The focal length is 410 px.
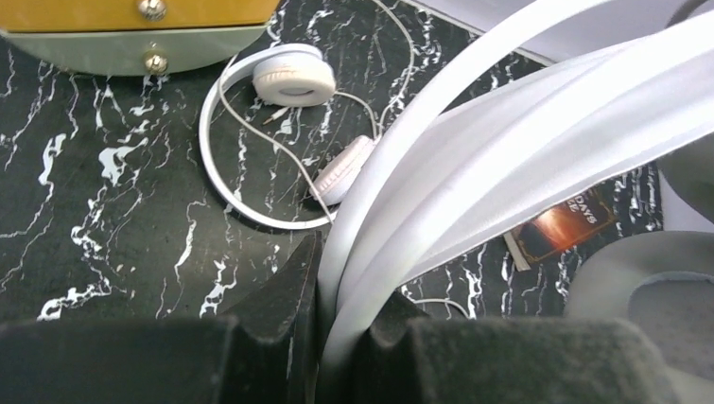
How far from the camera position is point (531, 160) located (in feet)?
0.265

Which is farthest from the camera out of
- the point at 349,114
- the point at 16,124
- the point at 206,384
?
the point at 349,114

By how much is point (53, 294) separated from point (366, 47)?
458 millimetres

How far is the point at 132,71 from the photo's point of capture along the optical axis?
0.391 metres

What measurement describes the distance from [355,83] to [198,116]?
0.675 feet

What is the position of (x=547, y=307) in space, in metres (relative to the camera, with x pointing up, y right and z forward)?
(-0.147, 0.266, 0.583)

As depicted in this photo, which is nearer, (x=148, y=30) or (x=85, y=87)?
(x=148, y=30)

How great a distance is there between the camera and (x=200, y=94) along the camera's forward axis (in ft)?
1.470

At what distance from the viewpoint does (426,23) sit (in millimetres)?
613

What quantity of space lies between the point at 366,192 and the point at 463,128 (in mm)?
27

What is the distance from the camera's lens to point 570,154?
80 millimetres

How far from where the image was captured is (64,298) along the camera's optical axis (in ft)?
1.171

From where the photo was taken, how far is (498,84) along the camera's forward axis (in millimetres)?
645

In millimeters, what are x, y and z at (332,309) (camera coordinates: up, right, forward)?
(-25, -6, 96)

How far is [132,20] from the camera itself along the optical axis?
326mm

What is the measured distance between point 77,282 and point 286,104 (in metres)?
0.281

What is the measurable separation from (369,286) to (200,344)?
4.8 cm

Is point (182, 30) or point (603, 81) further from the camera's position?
point (182, 30)

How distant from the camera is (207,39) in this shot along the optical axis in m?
0.381

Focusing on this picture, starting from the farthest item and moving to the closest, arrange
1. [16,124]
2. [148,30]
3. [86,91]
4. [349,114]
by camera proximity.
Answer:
[349,114], [86,91], [16,124], [148,30]

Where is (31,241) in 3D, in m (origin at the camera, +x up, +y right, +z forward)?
(-0.036, -0.297, 0.356)

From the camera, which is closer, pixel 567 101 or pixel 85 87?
pixel 567 101

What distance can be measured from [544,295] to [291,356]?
59.6 centimetres
